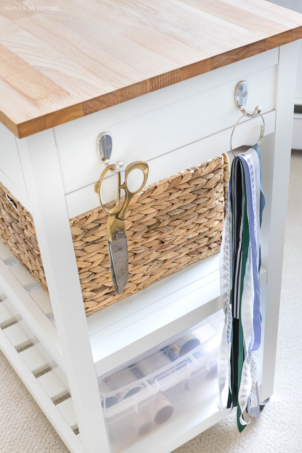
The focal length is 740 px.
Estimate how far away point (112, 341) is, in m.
1.472
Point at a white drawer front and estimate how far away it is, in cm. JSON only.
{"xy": [163, 121], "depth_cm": 128.3}
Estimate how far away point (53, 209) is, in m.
1.229
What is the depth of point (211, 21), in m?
1.375
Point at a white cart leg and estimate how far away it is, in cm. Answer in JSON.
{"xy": [277, 204], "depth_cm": 153.1}
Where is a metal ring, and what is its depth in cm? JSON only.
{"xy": [241, 116], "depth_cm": 136.9}
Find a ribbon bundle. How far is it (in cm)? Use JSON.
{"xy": [242, 284], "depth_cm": 147.6}
